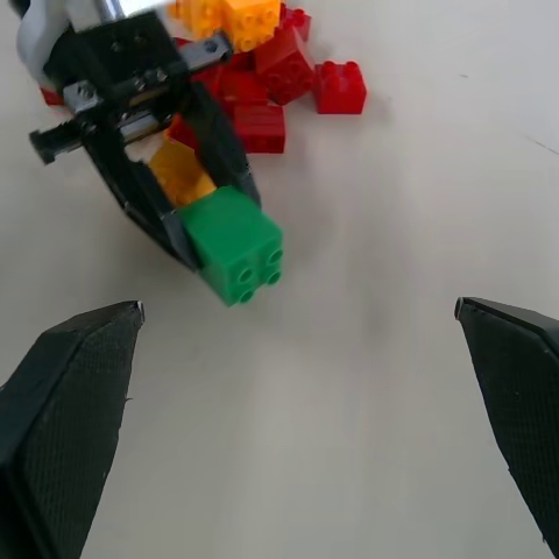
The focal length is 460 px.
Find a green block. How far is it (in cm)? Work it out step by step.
Pixel: (236, 241)
Opposite edges: (211, 195), (259, 287)
Size in pixels = √((259 - 211)² + (287 - 195)²) = 104 px
Actual size ≈ 4.6 cm
Depth = focal length · actual size / size in pixels = 460 · 4.6 / 104 = 20.3 cm
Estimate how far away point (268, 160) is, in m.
0.269
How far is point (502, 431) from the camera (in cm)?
8.3
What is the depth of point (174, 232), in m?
0.188
